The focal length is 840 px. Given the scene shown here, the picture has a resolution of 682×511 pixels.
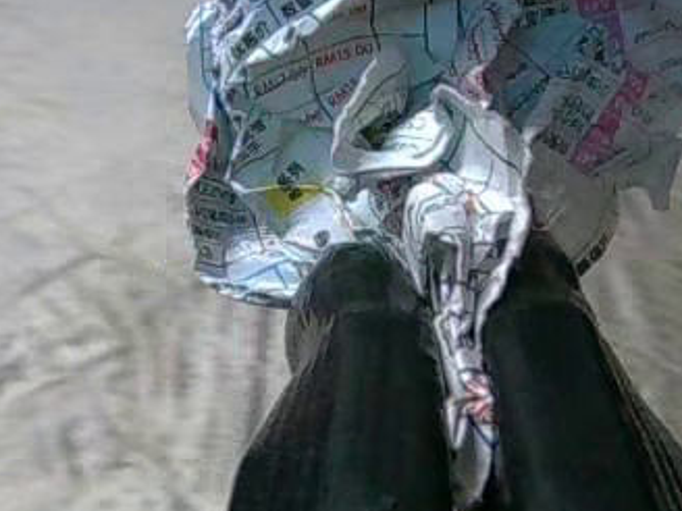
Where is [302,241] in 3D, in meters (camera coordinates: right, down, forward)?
(-0.005, -0.002, 0.112)

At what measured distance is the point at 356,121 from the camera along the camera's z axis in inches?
3.93

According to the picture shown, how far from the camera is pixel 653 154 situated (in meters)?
0.122

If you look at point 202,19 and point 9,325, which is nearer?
point 202,19

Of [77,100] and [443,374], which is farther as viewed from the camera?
[77,100]

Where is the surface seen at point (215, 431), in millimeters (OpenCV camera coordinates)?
(-78, 110, 540)

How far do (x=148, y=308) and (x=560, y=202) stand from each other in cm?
53.9

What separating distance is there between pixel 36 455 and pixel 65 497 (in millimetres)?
40

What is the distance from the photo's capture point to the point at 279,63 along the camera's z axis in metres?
0.105

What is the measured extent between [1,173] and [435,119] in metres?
0.738

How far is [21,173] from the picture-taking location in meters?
0.762

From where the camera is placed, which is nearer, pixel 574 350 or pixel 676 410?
pixel 574 350

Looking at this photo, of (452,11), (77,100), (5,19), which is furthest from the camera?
(5,19)

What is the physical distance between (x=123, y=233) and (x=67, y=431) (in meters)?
0.197

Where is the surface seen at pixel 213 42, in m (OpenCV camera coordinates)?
(-0.016, -0.027, 0.107)

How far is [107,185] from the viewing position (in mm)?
745

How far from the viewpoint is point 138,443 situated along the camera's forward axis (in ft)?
1.757

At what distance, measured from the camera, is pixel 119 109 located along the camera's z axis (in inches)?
33.06

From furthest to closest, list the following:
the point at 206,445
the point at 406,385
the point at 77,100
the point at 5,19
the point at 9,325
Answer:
the point at 5,19 → the point at 77,100 → the point at 9,325 → the point at 206,445 → the point at 406,385

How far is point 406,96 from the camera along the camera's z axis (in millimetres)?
102

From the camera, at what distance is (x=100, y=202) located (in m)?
0.727

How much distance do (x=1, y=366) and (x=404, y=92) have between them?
1.805 ft
